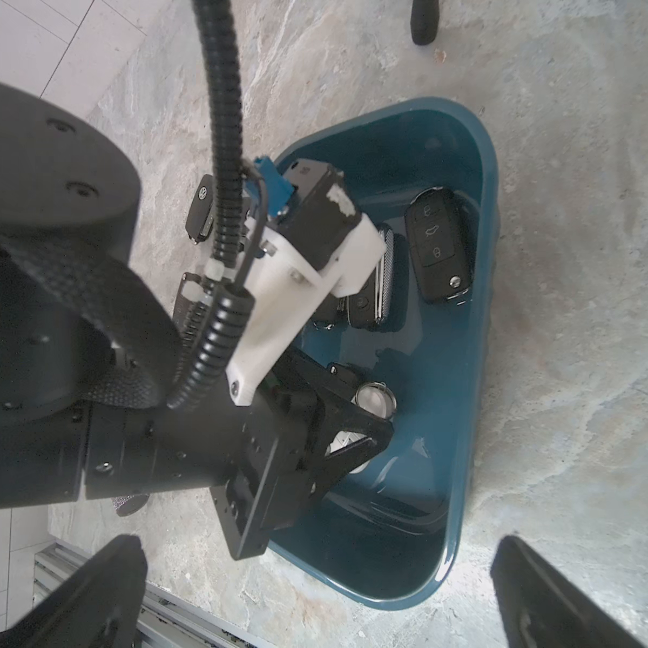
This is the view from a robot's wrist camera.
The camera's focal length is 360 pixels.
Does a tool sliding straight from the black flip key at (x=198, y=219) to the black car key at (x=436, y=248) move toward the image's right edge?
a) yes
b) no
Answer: a
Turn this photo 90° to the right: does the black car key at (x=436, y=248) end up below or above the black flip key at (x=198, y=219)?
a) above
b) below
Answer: b
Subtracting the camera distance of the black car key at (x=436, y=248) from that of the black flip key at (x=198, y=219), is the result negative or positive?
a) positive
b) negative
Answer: a
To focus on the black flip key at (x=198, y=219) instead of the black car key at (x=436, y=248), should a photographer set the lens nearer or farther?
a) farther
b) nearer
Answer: a
